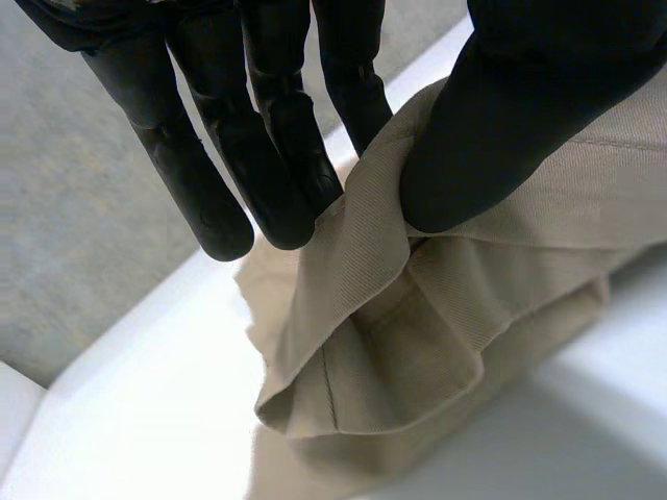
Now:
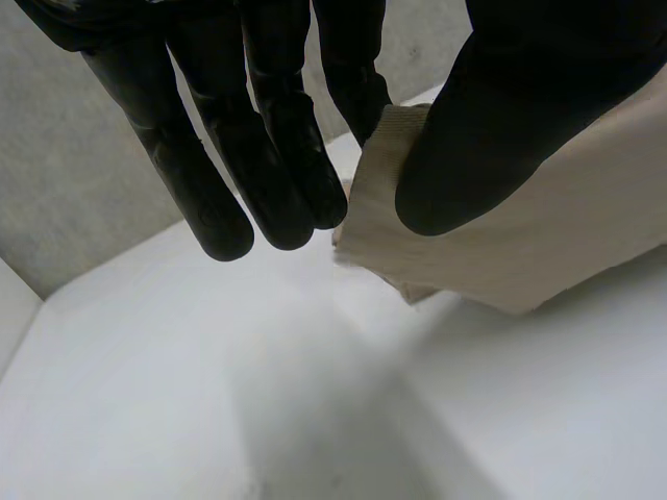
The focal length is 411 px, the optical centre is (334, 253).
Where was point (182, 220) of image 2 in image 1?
[175, 270]
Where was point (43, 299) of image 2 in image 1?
[45, 387]
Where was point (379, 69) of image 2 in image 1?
hidden
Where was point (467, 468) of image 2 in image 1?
out of view
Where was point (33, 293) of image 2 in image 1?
[35, 384]
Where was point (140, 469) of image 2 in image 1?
out of view
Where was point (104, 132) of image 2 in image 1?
[70, 198]
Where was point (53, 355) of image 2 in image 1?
[46, 457]
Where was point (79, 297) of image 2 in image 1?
[78, 379]
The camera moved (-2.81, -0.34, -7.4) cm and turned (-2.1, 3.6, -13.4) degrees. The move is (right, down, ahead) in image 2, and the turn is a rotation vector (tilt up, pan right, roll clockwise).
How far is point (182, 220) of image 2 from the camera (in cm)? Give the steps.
Same point in image 1: (175, 270)
Lens distortion: small
Corrected for the turn = (175, 270) rotated by (2.1, -3.6, 13.4) degrees = (147, 214)
Shift in x = 147 - 182 = -35 px
Pixels from centre = 147 - 334 = -187 px
Depth = (focal length * move right - pixels from centre * move ahead) / shift = (411 * (-2.81) - (-187) * (-7.4)) / (-35) = (-1154.91 - 1383.8) / (-35) = -2538.71 / (-35) = 72.5 cm
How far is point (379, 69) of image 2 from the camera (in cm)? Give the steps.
Same point in image 1: hidden, so can't triangulate
Estimated depth: about 75.0 cm
